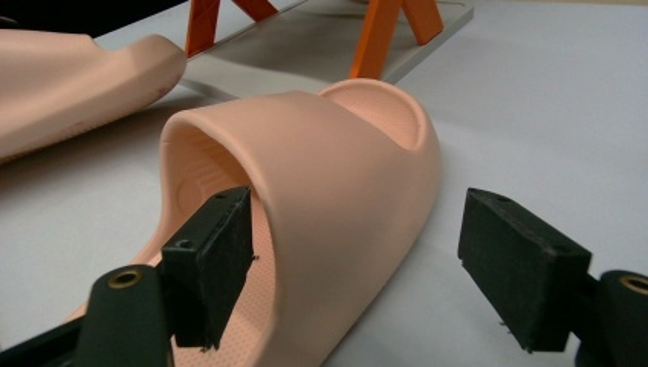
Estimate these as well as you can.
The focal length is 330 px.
closer to viewer the spot at pixel (567,289) vs the spot at pixel (200,146) - the spot at pixel (567,289)
more remote of the spot at pixel (84,286) and the spot at pixel (191,210) - the spot at pixel (84,286)
estimated depth of the spot at pixel (417,207) - 15 centimetres
shallower of the spot at pixel (191,279) and the spot at pixel (616,103) - the spot at pixel (191,279)
